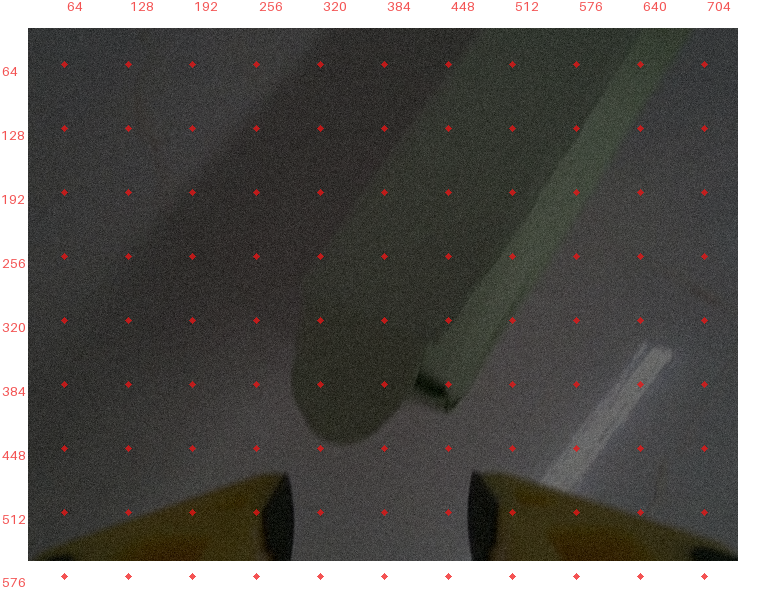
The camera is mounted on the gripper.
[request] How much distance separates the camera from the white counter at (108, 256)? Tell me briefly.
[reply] Approximately 21.9 cm.
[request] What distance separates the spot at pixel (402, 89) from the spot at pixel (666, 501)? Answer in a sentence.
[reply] That's roughly 22.1 cm.
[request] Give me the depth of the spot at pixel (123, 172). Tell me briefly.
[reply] 22.4 cm.
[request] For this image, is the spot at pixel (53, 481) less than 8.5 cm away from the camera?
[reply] No
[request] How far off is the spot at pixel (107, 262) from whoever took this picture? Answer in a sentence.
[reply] I'd say 21.9 cm.
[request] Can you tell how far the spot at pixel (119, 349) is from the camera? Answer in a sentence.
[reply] I'd estimate 21.4 cm.
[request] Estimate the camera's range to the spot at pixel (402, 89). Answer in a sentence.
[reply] It's about 24.1 cm away.
